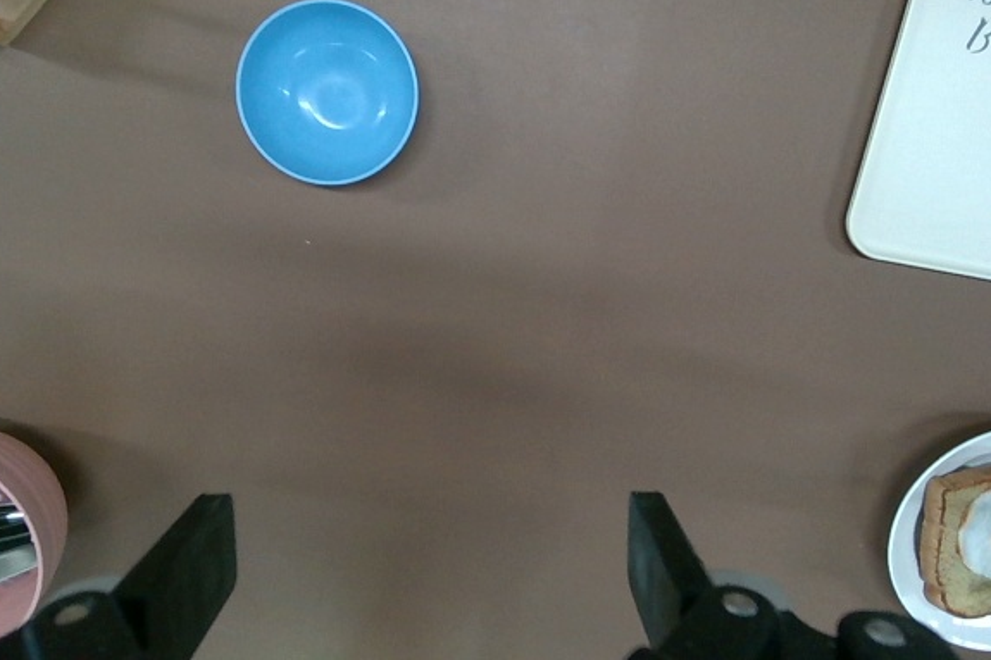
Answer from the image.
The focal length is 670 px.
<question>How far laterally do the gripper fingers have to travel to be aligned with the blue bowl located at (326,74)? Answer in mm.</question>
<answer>Close to 109 millimetres to the left.</answer>
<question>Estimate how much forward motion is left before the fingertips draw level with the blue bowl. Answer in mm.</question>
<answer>379 millimetres from the fingertips.</answer>
